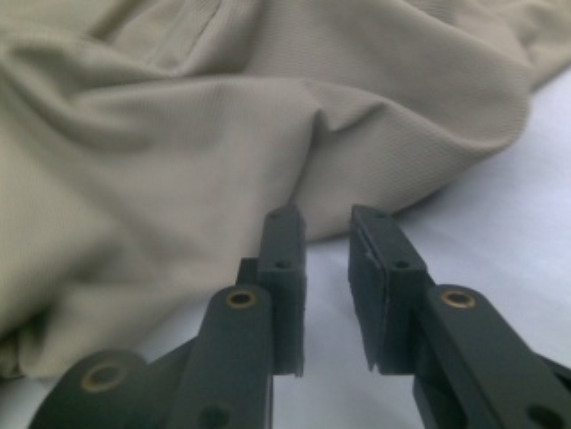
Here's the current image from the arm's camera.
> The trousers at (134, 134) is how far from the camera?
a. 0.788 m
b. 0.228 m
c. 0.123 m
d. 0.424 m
c
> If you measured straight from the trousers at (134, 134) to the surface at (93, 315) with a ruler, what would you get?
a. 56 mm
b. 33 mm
a
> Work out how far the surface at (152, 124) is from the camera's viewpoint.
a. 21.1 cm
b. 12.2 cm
b
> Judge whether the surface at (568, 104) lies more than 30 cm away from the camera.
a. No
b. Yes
a
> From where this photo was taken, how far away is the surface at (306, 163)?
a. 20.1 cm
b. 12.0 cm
b
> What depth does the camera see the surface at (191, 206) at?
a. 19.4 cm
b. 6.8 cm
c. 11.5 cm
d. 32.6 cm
c
